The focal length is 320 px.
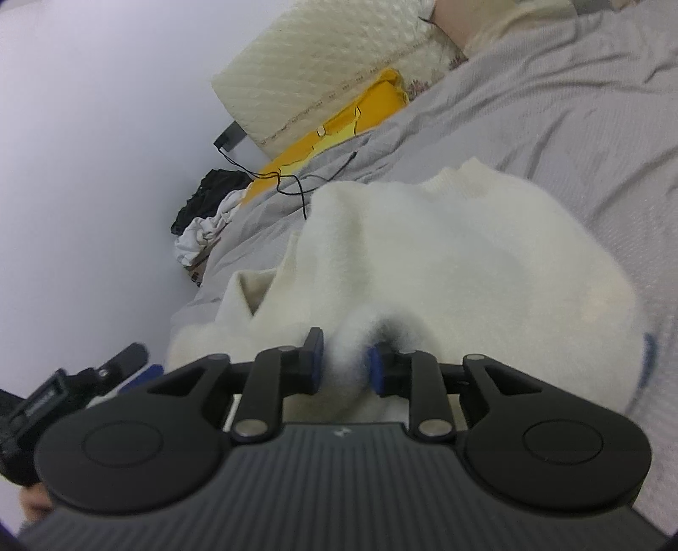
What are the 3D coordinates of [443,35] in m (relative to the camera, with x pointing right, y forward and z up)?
(0.320, 0.793, 0.749)

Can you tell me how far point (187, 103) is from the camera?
1.175 meters

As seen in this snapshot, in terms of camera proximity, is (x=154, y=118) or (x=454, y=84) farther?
(x=154, y=118)

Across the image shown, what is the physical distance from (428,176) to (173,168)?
1.412 metres

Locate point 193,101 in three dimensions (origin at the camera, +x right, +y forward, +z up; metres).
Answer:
(-0.695, 1.169, 0.739)

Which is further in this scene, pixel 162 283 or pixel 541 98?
pixel 162 283

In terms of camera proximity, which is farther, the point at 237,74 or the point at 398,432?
the point at 237,74

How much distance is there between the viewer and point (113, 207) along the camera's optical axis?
104.1 centimetres

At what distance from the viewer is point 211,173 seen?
1411 millimetres

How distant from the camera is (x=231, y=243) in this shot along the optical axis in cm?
85.0

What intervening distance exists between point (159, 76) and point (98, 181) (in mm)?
558

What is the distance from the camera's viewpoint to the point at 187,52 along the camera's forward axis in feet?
3.305

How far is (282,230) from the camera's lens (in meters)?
0.720

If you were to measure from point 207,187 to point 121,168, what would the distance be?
44.2 cm

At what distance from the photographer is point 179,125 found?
1.259 meters

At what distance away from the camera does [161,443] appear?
0.046 m

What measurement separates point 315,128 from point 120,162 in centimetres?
91.5

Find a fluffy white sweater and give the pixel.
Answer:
(466, 263)
